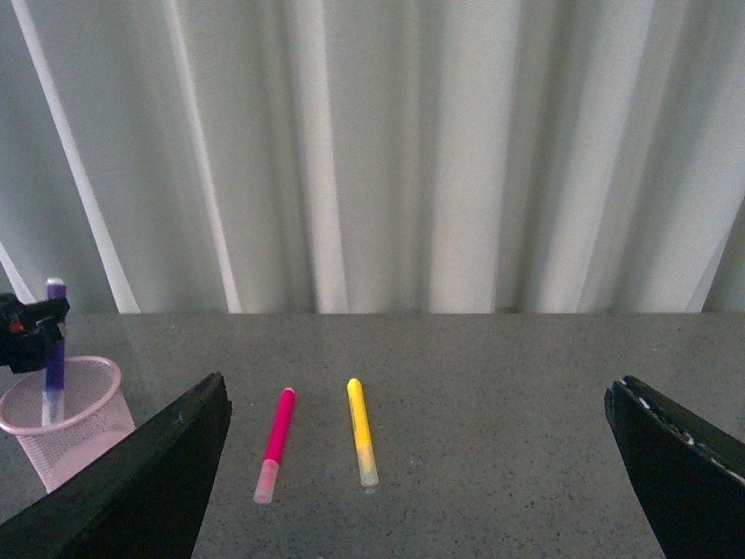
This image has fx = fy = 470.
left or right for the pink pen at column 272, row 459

Confirmed: left.

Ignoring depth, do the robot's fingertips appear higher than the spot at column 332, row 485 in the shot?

Yes.

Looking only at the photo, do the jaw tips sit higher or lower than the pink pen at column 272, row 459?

In the photo, the jaw tips appear higher than the pink pen at column 272, row 459.

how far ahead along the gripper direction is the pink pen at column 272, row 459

The pink pen at column 272, row 459 is 212 mm ahead.

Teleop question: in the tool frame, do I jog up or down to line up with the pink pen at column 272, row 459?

Shift down.

